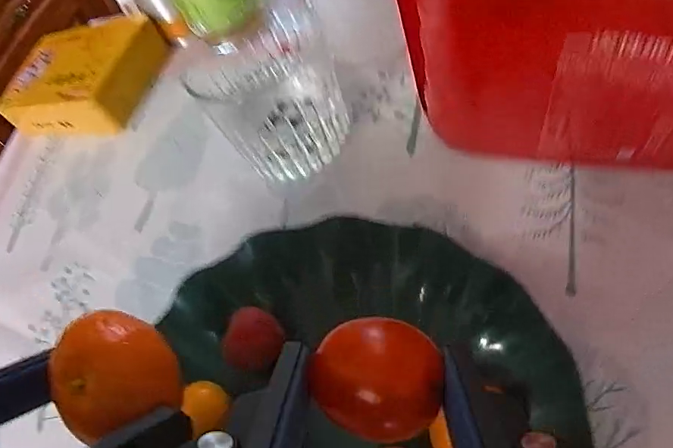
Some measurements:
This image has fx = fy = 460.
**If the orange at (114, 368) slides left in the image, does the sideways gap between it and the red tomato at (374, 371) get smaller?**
no

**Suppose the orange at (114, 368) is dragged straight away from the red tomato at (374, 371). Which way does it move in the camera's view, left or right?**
left

